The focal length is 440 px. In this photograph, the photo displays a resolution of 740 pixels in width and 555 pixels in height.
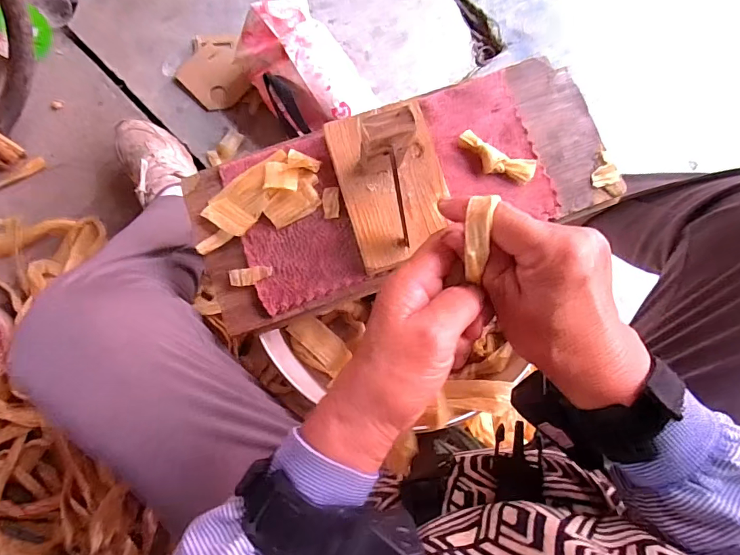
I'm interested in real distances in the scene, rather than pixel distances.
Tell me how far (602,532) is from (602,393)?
82 mm

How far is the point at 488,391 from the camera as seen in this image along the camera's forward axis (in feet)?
1.32

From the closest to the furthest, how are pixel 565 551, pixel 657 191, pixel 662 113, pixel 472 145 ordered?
pixel 565 551, pixel 472 145, pixel 657 191, pixel 662 113

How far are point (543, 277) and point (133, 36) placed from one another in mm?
831

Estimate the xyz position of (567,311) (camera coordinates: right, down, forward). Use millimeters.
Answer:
(106, 18, 230)

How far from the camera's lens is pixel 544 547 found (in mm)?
221

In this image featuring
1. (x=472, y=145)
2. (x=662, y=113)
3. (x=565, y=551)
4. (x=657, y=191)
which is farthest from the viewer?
(x=662, y=113)

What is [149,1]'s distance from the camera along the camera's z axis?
2.505 feet

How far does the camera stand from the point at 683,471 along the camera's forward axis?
0.766 feet

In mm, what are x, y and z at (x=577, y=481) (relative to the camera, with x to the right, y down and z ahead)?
(160, 156, 330)

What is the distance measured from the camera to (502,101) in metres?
0.41

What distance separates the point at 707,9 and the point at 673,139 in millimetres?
193

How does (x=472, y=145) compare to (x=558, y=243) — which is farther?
(x=472, y=145)

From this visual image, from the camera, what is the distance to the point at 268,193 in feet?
1.27

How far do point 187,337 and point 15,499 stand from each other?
20.74 inches

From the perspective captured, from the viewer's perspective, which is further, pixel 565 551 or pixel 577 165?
pixel 577 165

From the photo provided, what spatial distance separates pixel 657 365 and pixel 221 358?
1.073 feet

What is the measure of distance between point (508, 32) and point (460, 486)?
741 mm

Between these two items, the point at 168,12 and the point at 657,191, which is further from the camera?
the point at 168,12

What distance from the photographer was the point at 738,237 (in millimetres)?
335

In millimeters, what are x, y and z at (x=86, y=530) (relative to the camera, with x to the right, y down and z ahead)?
(-396, 355, 622)

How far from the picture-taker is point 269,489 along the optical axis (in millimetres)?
231

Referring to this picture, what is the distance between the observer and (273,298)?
0.39 metres
